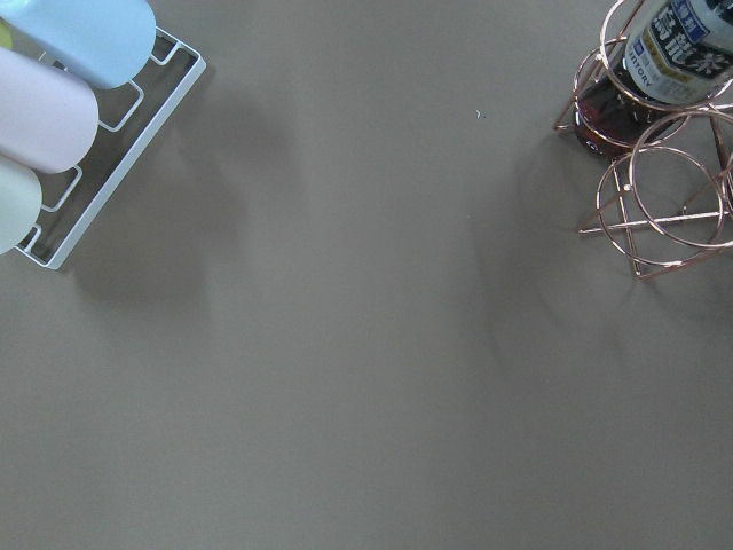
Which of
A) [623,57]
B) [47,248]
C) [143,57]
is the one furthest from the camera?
[47,248]

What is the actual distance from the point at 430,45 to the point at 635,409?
344 mm

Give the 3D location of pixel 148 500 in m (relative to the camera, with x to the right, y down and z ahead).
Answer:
(-0.173, 0.176, 0.421)

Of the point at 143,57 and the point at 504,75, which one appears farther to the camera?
the point at 504,75

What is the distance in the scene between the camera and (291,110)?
0.467 metres

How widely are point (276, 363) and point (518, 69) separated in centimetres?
32.2

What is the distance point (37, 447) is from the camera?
0.435 meters

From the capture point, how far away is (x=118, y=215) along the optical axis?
0.463m

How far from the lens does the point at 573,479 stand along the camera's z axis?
0.400 metres

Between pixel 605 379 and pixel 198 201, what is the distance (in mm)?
362

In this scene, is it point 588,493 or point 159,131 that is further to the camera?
point 159,131

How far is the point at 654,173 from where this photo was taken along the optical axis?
0.434 meters

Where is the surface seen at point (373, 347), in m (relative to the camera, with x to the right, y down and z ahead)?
(0.005, 0.056, 0.428)

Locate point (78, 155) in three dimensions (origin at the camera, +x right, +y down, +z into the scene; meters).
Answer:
(-0.208, -0.088, 0.383)

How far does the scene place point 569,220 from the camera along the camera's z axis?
433 mm

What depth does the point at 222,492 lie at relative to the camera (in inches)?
16.45

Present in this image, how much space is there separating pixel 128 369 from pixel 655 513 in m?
0.424

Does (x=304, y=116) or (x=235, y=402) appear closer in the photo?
(x=235, y=402)

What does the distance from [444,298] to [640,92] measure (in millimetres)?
197

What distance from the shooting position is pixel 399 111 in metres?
0.459

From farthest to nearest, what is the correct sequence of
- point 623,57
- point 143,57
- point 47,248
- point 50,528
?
point 47,248, point 50,528, point 143,57, point 623,57

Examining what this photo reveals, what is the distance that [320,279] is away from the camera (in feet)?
1.444

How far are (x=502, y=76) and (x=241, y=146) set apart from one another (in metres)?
0.233
